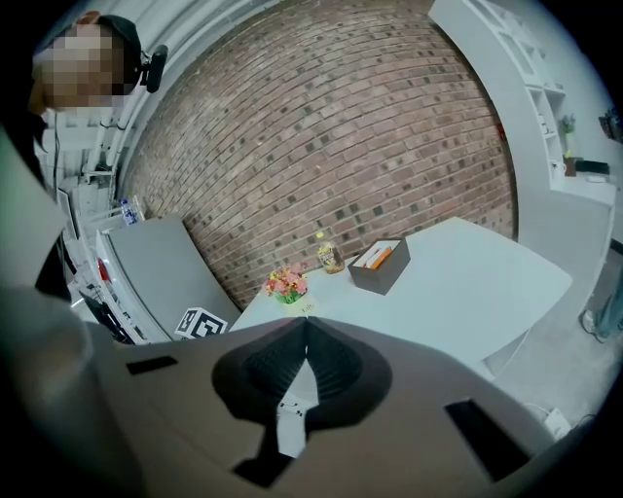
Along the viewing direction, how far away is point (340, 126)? The camera is 57.1 centimetres from point (340, 126).
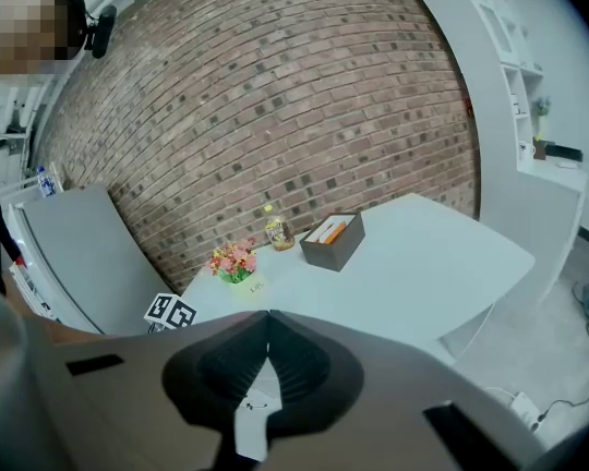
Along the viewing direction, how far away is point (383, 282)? The camera is 39.7 centimetres from point (383, 282).
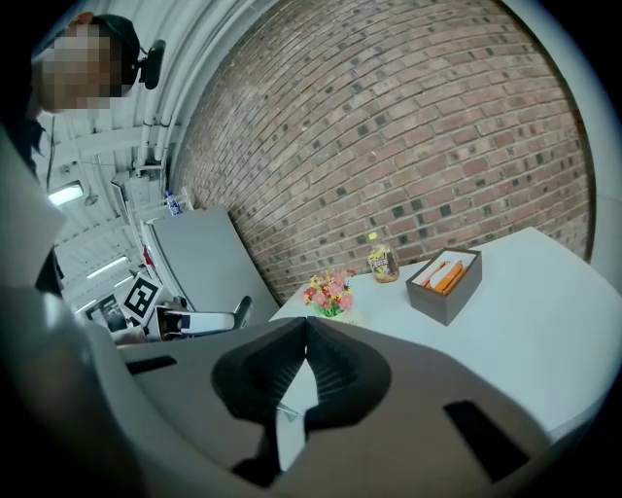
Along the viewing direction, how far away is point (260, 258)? The camera is 107.7 centimetres from point (260, 258).
